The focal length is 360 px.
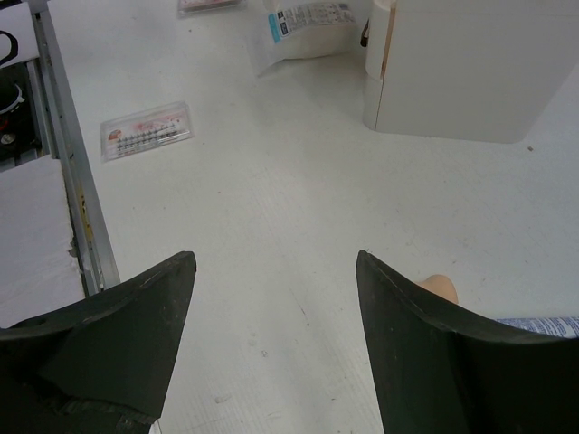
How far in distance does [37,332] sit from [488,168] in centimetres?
44.1

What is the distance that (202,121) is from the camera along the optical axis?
0.475 m

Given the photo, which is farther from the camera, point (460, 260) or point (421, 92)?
point (421, 92)

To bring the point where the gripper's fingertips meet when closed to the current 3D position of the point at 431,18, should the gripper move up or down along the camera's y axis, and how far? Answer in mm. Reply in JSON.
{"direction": "up", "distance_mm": 196}

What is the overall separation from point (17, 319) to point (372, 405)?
1.167 feet

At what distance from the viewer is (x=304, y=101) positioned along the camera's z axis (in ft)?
1.566

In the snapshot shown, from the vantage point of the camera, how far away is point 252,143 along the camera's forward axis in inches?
17.67

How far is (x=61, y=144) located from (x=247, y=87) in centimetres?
27.0

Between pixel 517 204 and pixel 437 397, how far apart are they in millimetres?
377

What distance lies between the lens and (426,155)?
41.7 cm

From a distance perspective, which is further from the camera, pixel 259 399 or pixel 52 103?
pixel 52 103

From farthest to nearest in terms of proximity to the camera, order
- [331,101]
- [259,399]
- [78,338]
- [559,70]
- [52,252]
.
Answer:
1. [331,101]
2. [52,252]
3. [559,70]
4. [259,399]
5. [78,338]

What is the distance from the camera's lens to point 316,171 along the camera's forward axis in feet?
1.375

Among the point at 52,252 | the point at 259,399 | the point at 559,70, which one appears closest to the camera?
the point at 259,399

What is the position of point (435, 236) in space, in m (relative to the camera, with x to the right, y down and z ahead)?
(0.151, 0.015, 0.366)

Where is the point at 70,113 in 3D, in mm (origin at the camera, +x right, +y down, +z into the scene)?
(-321, -159, 512)

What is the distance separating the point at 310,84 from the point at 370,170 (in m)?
0.167

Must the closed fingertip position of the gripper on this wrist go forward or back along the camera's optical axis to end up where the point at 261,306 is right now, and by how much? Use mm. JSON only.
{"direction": "forward", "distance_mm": 196}

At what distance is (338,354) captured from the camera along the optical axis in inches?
12.50

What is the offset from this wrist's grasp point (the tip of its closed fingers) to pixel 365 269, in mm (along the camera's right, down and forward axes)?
(35, 2, -14)

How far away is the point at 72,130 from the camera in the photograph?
0.494m

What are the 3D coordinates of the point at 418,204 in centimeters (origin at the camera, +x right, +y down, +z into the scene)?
(14.0, -1.9, 38.6)

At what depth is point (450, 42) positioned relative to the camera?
323 mm

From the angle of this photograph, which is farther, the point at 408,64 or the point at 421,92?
the point at 421,92

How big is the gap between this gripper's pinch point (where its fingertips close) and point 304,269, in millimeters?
214

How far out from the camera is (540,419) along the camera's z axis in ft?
0.155

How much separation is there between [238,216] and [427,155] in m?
0.232
